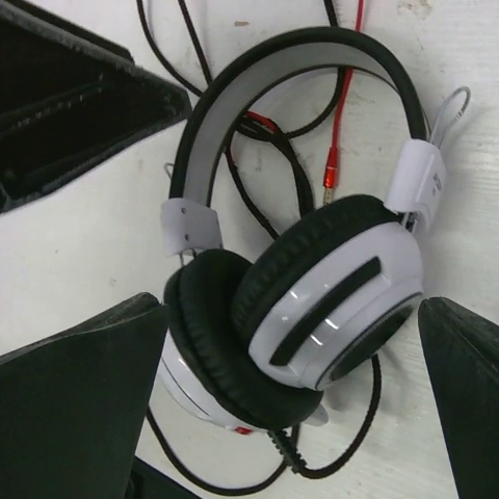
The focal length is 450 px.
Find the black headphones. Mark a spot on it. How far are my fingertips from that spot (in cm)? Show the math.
Where the fingertips would meet: at (291, 304), depth ≈ 14.9 cm
Black headphones: at (280, 321), depth ≈ 18.5 cm
Forward = object depth - fingertip depth = 18.5 - 14.9 = 3.6 cm
Right of the fingertips ≈ -0.5 cm
Down from the fingertips ≈ 1.2 cm
Total distance = sqrt(forward^2 + right^2 + down^2) = sqrt(3.6^2 + (-0.5)^2 + 1.2^2) = 3.8 cm
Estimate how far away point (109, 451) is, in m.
0.104
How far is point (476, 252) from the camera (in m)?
0.234
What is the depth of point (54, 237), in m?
0.430
